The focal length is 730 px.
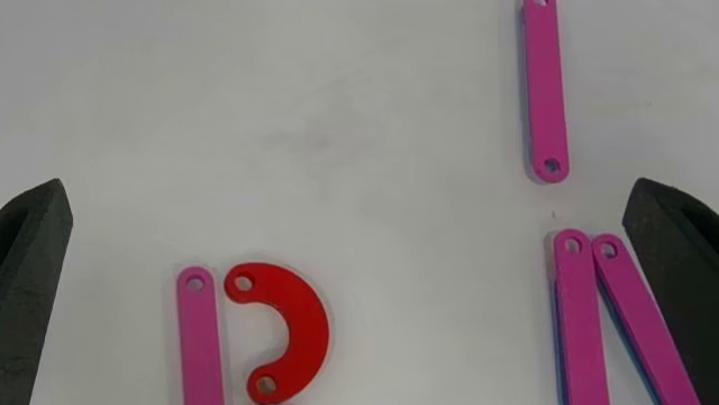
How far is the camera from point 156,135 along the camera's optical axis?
0.38m

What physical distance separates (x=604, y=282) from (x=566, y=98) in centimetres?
11.9

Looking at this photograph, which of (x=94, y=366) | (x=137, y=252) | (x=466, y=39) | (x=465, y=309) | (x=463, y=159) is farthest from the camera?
(x=466, y=39)

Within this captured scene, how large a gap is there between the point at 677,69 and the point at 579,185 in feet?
0.39

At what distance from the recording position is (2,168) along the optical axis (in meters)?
0.35

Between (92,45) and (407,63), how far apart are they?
0.590 feet

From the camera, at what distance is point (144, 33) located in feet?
1.33

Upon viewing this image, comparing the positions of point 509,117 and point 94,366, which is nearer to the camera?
point 94,366

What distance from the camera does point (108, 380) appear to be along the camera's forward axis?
32.0cm

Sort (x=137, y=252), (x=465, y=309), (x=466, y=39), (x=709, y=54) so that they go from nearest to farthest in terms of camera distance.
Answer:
(x=137, y=252) → (x=465, y=309) → (x=466, y=39) → (x=709, y=54)

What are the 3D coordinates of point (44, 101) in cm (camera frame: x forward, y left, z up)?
(37.4, 16.8, 5.4)

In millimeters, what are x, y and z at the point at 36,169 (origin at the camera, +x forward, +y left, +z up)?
(356, 164, 17)

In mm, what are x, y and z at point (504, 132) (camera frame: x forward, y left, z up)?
(426, -82, 40)

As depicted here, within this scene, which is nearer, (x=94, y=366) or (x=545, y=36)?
(x=94, y=366)

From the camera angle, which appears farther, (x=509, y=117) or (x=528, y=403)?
(x=509, y=117)

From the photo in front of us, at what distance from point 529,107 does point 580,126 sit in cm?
3.4

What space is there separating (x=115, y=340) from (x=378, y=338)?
0.13m

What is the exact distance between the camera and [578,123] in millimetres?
440

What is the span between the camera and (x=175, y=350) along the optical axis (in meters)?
0.33

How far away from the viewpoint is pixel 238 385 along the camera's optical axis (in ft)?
1.09

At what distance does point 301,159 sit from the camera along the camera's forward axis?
15.40 inches

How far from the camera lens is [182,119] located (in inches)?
15.22

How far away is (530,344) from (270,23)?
0.23 metres
